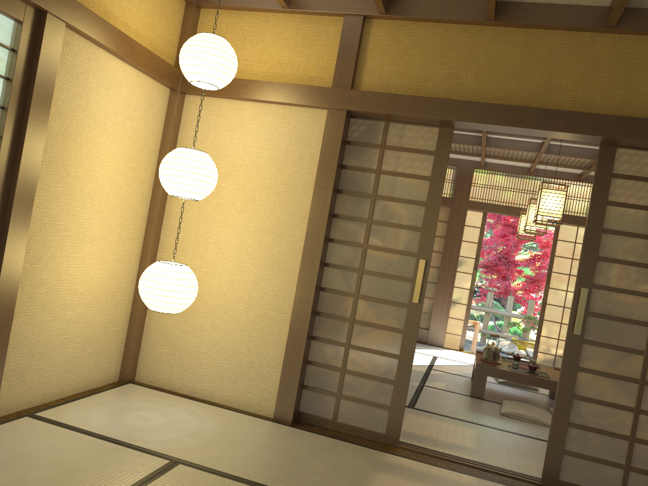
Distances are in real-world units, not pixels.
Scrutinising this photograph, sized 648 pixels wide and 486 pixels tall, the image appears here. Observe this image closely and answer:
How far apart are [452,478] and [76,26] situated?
3430 millimetres

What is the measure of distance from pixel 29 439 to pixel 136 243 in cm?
160

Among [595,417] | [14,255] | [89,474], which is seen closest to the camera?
[89,474]

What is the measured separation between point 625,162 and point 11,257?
370 centimetres

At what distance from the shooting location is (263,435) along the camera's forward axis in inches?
141

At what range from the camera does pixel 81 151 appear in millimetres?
3441

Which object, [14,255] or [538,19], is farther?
[538,19]

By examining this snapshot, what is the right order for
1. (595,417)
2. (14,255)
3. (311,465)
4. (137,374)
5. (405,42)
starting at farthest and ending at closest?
(137,374)
(405,42)
(595,417)
(311,465)
(14,255)

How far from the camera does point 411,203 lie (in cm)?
393

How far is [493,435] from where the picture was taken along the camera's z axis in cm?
449

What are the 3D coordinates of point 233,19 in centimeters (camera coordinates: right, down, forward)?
(-68, -169, 423)

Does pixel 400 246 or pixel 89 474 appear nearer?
pixel 89 474

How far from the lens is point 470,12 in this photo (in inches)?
146

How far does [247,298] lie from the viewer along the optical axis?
4.09 m

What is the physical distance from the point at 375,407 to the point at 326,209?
4.67 ft

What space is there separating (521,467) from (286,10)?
3.61 meters

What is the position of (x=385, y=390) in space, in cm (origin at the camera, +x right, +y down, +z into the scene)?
(43, 103, 392)

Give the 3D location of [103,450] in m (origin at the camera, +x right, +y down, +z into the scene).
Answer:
(-1.16, 1.09, 2.95)

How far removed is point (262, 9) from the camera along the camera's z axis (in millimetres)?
4124

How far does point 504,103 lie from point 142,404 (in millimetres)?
3126

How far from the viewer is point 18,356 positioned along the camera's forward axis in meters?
3.23

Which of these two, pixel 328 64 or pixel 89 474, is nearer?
pixel 89 474

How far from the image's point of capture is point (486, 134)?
6.67 meters
